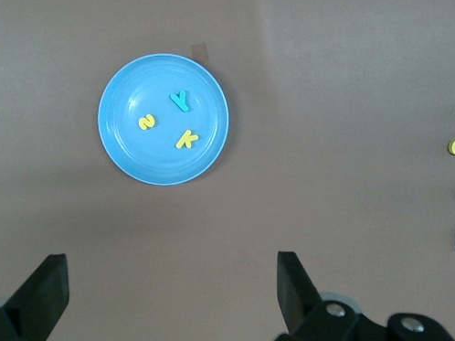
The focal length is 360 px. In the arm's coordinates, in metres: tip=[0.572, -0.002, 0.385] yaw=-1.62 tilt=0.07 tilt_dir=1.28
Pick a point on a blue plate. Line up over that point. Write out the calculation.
Blue plate: at (145, 153)
Going straight down, the gripper lands at: (206, 147)
Offset right in the picture ≈ -0.096 m
Offset up in the picture ≈ -0.008 m
Picture right, in the arm's axes = (cos(yaw), sin(yaw)) = (cos(-1.62), sin(-1.62)) = (-0.049, -0.999)
Picture up, in the arm's axes = (-sin(yaw), cos(yaw)) = (0.999, -0.049)
Move = offset right × picture right + offset up × picture up = -0.096 × (-0.049, -0.999) + (-0.008) × (0.999, -0.049) = (-0.003, 0.096) m
New position = tip + move = (0.572, -0.002) + (-0.003, 0.096) = (0.569, 0.094) m
Distance to move = √((-0.003)² + 0.096²) = 0.096 m
Lined up before the move (within 0.02 m)? 0.096 ≥ 0.02, so no
